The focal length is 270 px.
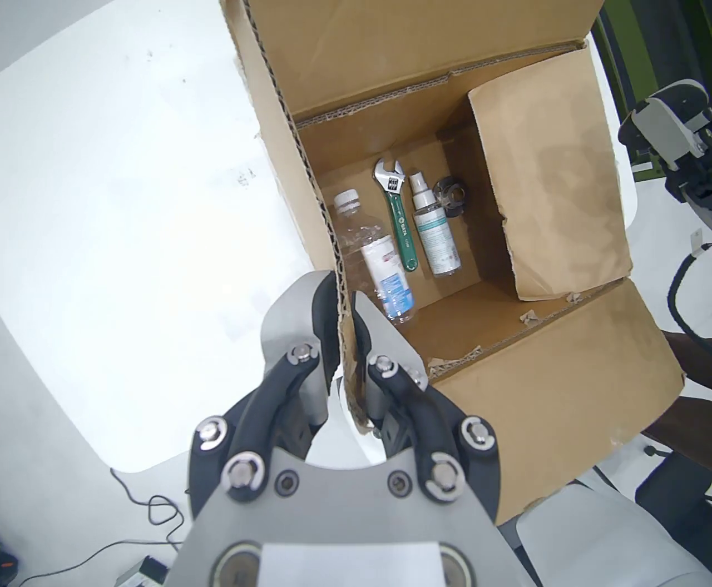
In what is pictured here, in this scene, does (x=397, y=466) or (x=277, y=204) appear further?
(x=277, y=204)

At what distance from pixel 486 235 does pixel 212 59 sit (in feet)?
1.371

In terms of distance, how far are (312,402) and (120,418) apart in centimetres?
44.6

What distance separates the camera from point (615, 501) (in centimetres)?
38.2

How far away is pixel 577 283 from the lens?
0.241 m

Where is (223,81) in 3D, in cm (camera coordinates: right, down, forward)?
(-15.1, -26.9, 31.4)

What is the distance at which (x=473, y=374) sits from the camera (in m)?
0.200

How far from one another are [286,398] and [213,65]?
1.373ft

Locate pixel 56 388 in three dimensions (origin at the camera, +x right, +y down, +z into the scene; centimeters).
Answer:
(-41.7, 13.1, 35.1)

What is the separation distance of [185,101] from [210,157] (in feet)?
0.242

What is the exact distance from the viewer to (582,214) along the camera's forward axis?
22.8 centimetres

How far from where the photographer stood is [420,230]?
34.3cm

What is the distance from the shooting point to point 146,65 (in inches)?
11.76

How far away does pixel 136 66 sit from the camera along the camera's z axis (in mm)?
297

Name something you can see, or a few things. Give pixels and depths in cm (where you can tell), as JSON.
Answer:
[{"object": "clear water bottle", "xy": [378, 262]}, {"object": "green wrench", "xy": [397, 213], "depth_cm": 33.4}, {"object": "dark ring", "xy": [452, 194]}, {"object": "spray bottle", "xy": [435, 230], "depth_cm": 33.0}]

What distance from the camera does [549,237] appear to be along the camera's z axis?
0.780ft

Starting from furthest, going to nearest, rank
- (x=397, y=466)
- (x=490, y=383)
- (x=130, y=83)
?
(x=130, y=83)
(x=490, y=383)
(x=397, y=466)

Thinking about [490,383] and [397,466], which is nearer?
[397,466]
